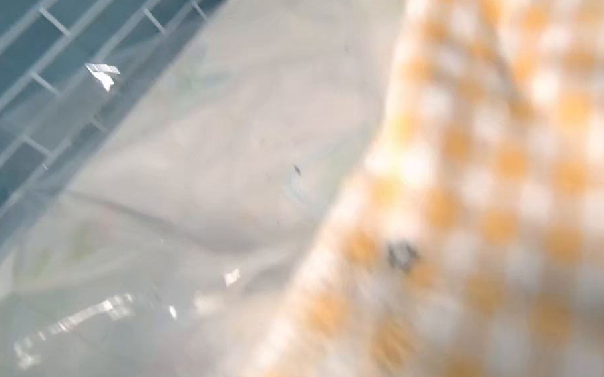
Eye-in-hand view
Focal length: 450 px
Range to the surface at [344, 205]? ~7.4 in
Work out how far the surface at [573, 254] is from the camera's viewpoint. ~6.0 in
What is the distance between the camera and the surface at [50, 308]? ~21.6 in
